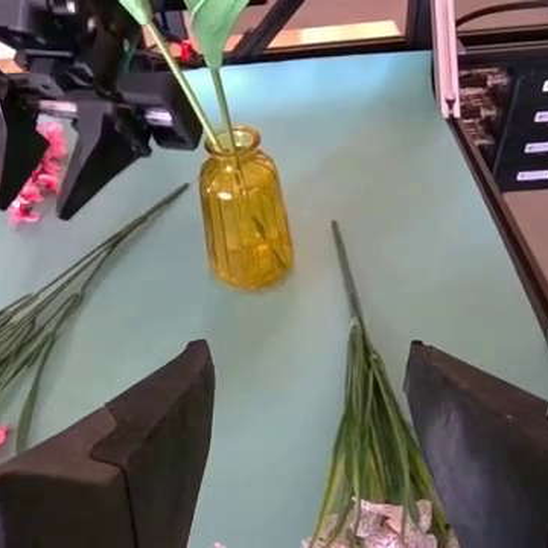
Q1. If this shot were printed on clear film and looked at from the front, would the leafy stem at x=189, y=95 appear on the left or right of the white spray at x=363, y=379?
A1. Left

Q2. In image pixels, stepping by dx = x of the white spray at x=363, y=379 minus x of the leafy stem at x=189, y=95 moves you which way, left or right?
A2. Right

